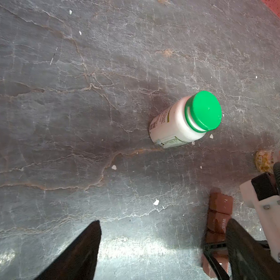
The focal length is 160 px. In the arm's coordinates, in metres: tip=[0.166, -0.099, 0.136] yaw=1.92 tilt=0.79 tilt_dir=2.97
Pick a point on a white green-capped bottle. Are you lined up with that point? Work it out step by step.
White green-capped bottle: pixel (181, 123)
Where the gripper would land if lowered straight down: (115, 198)
Offset right in the image ≈ 0.049 m
Offset up in the image ≈ 0.081 m
Image right, in the arm's axes = (cos(yaw), sin(yaw)) = (cos(1.92), sin(1.92)) = (-0.342, 0.940)
Image up, in the arm's axes = (-sin(yaw), cos(yaw)) = (-0.940, -0.342)
Move = offset right * image right + offset up * image up = 0.049 * (-0.342, 0.940) + 0.081 * (-0.940, -0.342) = (-0.093, 0.018) m
Target = tip + move = (0.166, -0.099) + (-0.093, 0.018) = (0.073, -0.081) m
Distance to move = sqrt((-0.093)^2 + 0.018^2) = 0.095 m
Lined up (within 0.02 m)? 0.095 >= 0.02, so no
